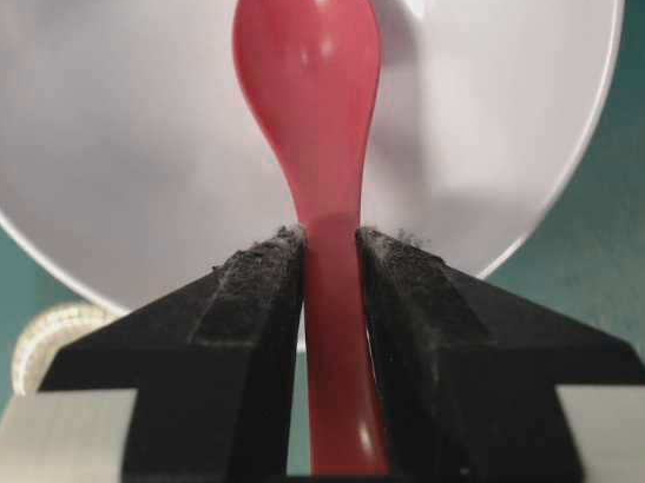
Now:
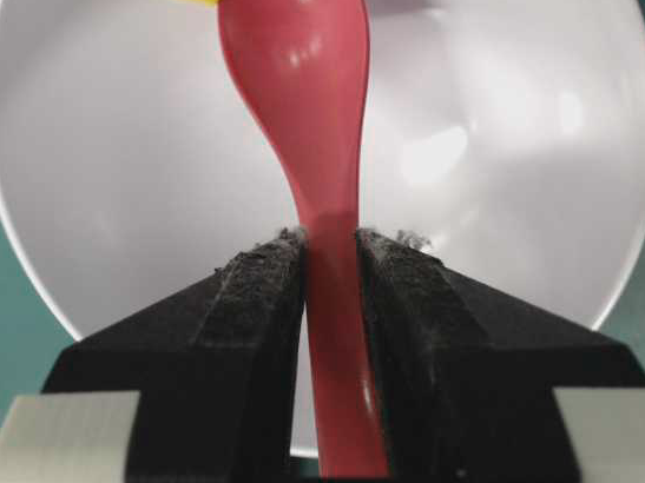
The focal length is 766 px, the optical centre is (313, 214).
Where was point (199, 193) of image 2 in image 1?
[130, 54]
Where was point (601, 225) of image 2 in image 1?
[553, 98]
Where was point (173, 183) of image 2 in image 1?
[102, 38]
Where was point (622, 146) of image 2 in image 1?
[582, 10]
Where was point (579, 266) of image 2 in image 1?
[525, 143]
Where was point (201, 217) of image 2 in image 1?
[129, 80]
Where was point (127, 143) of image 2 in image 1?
out of view
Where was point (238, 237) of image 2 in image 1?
[168, 106]
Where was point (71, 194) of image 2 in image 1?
out of view
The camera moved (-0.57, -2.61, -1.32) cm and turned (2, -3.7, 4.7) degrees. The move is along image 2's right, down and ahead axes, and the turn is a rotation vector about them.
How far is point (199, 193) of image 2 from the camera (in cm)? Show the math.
Same point in image 1: (130, 54)
Lens distortion: small
Without the rotation = (130, 54) rotated by (-2, 3.7, -4.7) degrees = (171, 97)
Parallax in y = 97 − 193 = -96 px
Pixels from centre = 97 − 214 = -117 px
Depth = (focal length × move down − pixels from centre × move ahead) / parallax = (766 × (-2.61) − (-117) × (-1.32)) / (-96) = (-1999.26 − 154.44) / (-96) = -2153.7 / (-96) = 22.4 cm
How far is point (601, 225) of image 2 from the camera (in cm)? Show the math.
Same point in image 1: (553, 98)
Lens distortion: small
Without the rotation = (553, 98) rotated by (-2, 3.7, -4.7) degrees = (598, 101)
Parallax in y = 101 − 225 = -124 px
Pixels from centre = 101 − 214 = -113 px
Depth = (focal length × move down − pixels from centre × move ahead) / parallax = (766 × (-2.61) − (-113) × (-1.32)) / (-124) = (-1999.26 − 149.16) / (-124) = -2148.42 / (-124) = 17.3 cm
